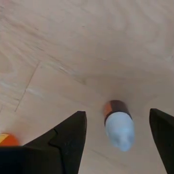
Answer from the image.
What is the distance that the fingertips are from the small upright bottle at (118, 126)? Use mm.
11 millimetres, roughly.
